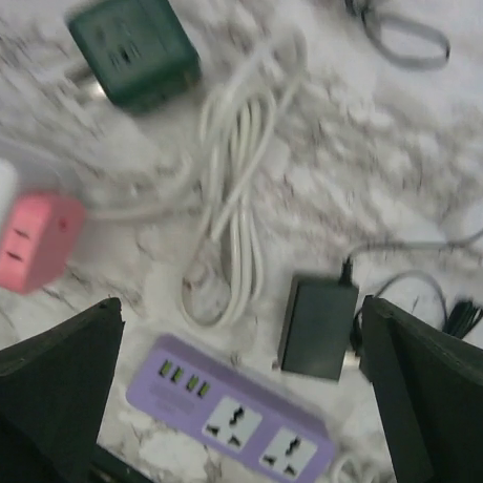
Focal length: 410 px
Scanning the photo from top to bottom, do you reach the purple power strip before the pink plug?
no
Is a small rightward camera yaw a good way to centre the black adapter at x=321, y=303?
yes
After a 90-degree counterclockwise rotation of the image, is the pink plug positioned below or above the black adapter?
below
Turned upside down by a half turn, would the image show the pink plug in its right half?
yes
